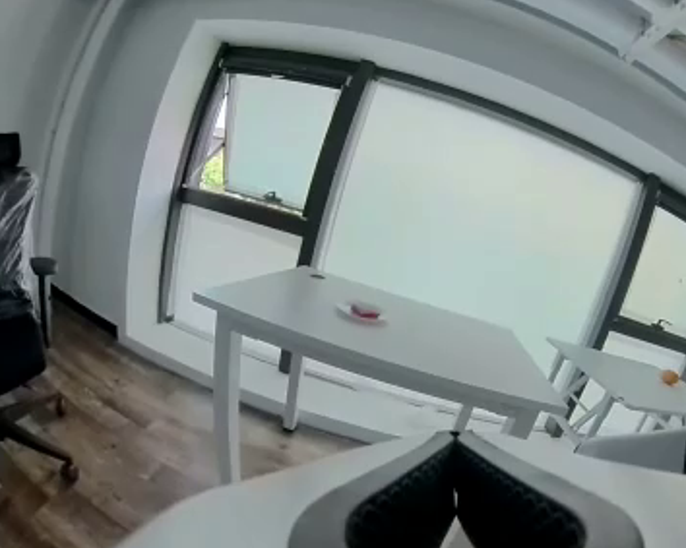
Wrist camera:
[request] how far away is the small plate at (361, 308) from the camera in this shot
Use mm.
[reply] 842 millimetres
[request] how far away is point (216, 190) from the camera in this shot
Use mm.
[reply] 2008 millimetres
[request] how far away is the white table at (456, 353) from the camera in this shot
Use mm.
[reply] 688 millimetres
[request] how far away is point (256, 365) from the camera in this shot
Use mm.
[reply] 1706 millimetres
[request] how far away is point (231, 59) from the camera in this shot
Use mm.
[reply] 1607 millimetres
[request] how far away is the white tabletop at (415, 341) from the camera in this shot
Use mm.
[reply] 722 millimetres
